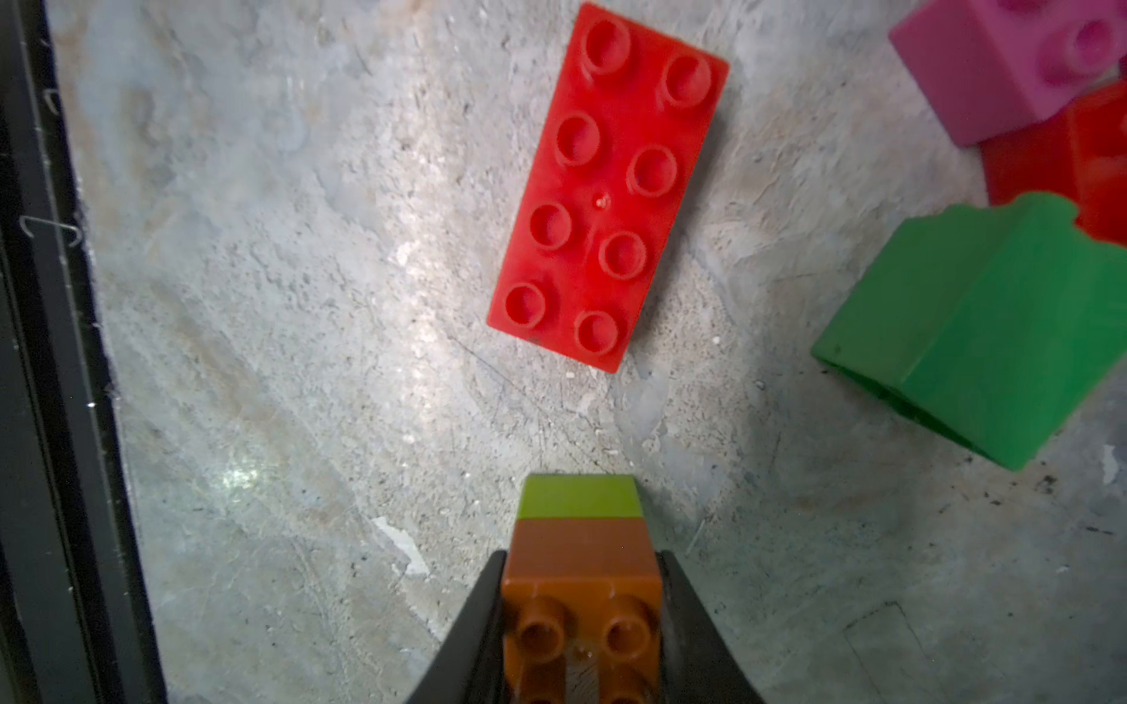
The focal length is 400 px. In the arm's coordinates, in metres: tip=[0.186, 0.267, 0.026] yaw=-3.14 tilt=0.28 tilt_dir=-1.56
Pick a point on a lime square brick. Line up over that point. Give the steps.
Lime square brick: at (557, 494)
Spot straight below the gripper: (576, 573)
Offset right in the picture: about -0.005 m
Offset up in the picture: about 0.013 m
Picture right, in the arm's axes = (cos(yaw), sin(yaw)) = (cos(-3.14), sin(-3.14)) = (-1.000, -0.002)
Picture up, in the arm's axes = (-sin(yaw), cos(yaw)) = (0.002, -1.000)
Move = offset right * picture right + offset up * picture up = -0.005 * (-1.000, -0.002) + 0.013 * (0.002, -1.000) = (0.005, -0.013) m
Target = tip + move = (0.186, 0.267) + (0.005, -0.013) = (0.191, 0.254) m
Length of the move = sqrt(0.005^2 + (-0.013)^2) = 0.014 m
Lined up already (within 0.02 m)? 0.014 < 0.02, so yes
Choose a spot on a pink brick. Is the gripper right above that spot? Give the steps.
Pink brick: at (999, 60)
Spot straight below the gripper: (576, 573)
Offset right in the picture: about 0.085 m
Offset up in the picture: about 0.107 m
Picture right, in the arm's axes = (cos(yaw), sin(yaw)) = (cos(-3.14), sin(-3.14)) = (-1.000, -0.002)
Picture up, in the arm's axes = (-sin(yaw), cos(yaw)) = (0.002, -1.000)
Move = offset right * picture right + offset up * picture up = 0.085 * (-1.000, -0.002) + 0.107 * (0.002, -1.000) = (-0.085, -0.107) m
Target = tip + move = (0.186, 0.267) + (-0.085, -0.107) = (0.101, 0.160) m
Length of the move = sqrt((-0.085)^2 + (-0.107)^2) = 0.137 m
Lined up (within 0.02 m)? 0.137 >= 0.02, so no
